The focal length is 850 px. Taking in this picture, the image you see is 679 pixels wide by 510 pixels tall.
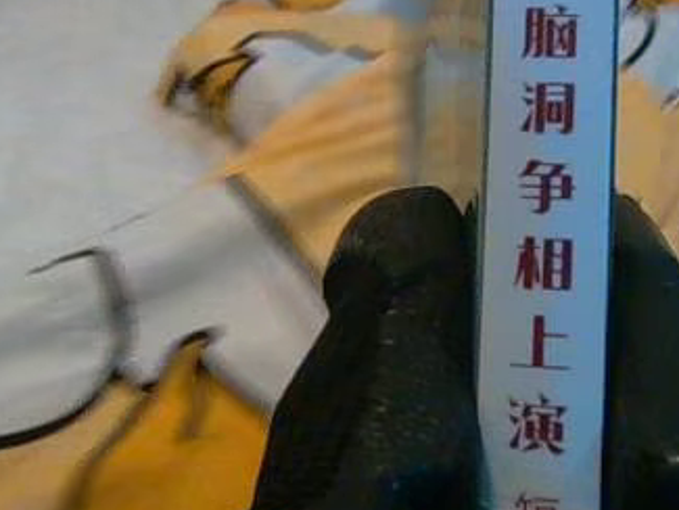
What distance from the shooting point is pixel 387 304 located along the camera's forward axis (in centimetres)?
7.2

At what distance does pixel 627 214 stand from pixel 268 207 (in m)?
0.329

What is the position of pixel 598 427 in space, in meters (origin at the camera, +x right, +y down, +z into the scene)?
(0.019, 0.013, 0.063)

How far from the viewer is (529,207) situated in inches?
2.54

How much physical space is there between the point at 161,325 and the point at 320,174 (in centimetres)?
10.1

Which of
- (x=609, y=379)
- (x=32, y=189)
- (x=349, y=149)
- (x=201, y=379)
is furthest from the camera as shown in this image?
(x=32, y=189)

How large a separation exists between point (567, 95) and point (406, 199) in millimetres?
26

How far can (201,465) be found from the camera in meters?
0.347

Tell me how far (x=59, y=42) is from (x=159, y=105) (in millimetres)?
143

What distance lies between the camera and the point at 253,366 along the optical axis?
364mm

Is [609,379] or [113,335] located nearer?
[609,379]

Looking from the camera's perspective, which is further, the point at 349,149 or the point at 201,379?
the point at 349,149

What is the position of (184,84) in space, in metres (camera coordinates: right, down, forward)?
(-0.096, -0.106, 0.537)

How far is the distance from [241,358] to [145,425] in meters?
0.045

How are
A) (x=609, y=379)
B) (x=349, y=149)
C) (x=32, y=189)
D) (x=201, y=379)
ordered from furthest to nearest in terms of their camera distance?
(x=32, y=189), (x=349, y=149), (x=201, y=379), (x=609, y=379)

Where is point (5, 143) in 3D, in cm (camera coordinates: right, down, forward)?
(-20.7, -7.0, 55.0)

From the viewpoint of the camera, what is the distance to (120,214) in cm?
48.1

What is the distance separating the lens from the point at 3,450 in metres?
0.360

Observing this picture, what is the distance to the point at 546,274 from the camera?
0.064 metres

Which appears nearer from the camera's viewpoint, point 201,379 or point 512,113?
point 512,113

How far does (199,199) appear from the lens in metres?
0.415

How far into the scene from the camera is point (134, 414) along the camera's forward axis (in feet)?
1.188

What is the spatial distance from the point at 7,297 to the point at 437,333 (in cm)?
35.4
